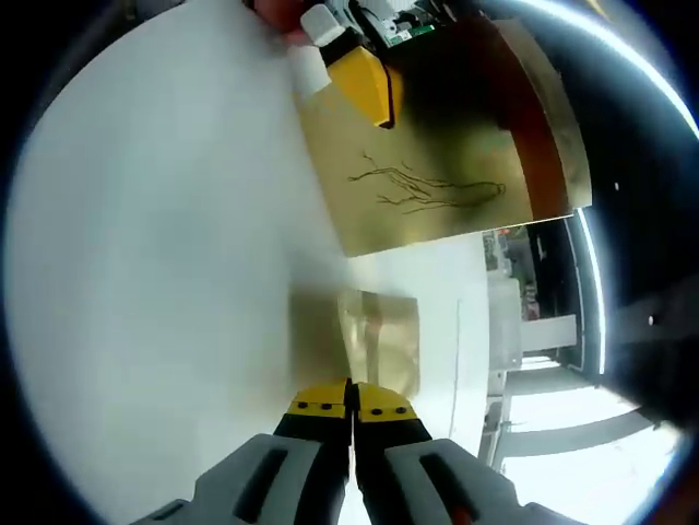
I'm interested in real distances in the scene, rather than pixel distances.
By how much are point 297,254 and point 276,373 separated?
6.8 centimetres

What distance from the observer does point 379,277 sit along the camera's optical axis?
0.658 feet

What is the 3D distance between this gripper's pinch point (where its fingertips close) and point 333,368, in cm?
3.2

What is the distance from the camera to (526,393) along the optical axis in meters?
2.79

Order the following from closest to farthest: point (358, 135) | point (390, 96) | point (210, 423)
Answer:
point (210, 423), point (390, 96), point (358, 135)

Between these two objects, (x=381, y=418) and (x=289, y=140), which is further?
(x=289, y=140)

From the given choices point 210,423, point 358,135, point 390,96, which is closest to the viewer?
point 210,423

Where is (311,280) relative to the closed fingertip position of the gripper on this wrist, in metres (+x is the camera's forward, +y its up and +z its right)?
(0.010, 0.049, -0.041)

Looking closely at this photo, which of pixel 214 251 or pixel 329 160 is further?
pixel 329 160

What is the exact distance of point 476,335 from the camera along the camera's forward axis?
58.7cm

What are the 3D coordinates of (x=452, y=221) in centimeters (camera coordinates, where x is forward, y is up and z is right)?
(11.5, 2.6, 4.9)

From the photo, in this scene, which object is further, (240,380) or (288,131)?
(288,131)

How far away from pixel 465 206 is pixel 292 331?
0.374ft

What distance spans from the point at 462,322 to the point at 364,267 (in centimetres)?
34.4

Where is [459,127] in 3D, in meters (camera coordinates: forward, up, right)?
(0.092, 0.071, 0.049)

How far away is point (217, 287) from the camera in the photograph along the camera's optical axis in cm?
8.9

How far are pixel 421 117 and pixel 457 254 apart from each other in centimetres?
41.4

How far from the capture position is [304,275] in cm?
13.3

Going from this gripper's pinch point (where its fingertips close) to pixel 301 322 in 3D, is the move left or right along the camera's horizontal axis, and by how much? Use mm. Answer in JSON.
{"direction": "left", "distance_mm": 44}

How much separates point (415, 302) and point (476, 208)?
162mm

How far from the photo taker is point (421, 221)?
0.12 m

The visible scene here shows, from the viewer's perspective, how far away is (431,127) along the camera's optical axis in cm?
9.9

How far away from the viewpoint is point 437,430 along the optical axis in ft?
0.93

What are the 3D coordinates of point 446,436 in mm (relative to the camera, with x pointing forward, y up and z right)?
(318, -301, 155)

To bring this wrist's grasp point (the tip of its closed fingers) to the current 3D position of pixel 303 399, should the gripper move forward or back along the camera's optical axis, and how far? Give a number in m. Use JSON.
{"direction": "back", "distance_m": 0.043}

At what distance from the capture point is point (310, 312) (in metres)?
0.13

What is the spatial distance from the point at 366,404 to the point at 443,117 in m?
0.14
